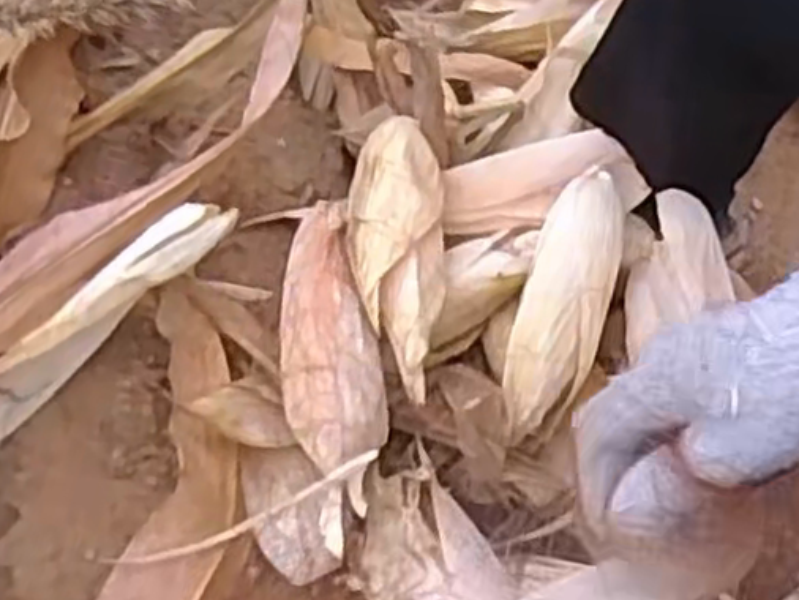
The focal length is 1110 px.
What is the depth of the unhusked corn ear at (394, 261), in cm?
82.5
